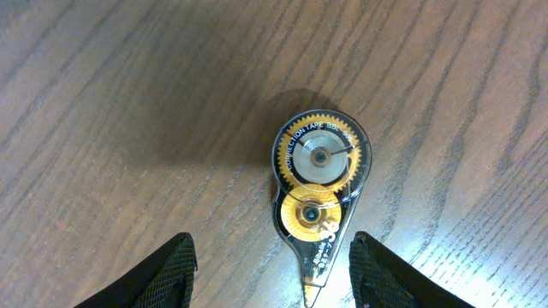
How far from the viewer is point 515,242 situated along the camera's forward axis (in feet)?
0.456

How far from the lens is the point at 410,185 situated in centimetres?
14.1

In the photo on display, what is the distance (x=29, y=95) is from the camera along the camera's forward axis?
0.153m

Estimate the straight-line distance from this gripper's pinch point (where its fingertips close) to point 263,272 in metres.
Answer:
0.064

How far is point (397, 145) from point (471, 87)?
0.045 meters

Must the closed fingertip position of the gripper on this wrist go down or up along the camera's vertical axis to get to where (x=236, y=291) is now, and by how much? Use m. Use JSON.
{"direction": "down", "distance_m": 0.042}

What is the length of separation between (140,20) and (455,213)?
0.191 meters

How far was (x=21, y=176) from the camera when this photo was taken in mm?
158

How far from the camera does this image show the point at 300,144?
13.1 cm

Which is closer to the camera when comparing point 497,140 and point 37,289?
point 497,140

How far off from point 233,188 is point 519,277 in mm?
153

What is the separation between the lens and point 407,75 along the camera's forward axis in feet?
0.449

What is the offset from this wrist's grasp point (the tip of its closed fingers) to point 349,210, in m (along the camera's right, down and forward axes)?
(0.039, -0.006, 0.042)

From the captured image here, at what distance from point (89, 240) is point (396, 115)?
18.2cm

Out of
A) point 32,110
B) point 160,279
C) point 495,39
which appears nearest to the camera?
point 160,279

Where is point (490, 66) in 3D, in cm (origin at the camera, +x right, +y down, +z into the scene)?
(10.6, -4.2, 13.3)

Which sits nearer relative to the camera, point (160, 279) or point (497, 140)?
point (160, 279)

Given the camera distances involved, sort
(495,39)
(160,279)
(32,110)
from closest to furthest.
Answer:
(160,279) < (495,39) < (32,110)

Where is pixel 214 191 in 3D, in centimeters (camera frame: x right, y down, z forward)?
(-3.1, 2.1, 14.9)

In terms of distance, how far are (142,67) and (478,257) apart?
201 millimetres

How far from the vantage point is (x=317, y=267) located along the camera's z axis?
14.2cm

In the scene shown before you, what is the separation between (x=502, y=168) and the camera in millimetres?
137

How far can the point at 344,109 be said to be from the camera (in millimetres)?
140

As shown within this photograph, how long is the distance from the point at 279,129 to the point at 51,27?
0.445 ft

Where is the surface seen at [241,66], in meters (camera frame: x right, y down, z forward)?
(-0.015, -0.044, 0.143)

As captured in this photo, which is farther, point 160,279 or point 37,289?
point 37,289

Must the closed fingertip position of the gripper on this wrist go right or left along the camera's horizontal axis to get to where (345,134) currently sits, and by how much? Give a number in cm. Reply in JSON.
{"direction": "right", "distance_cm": 3.5}
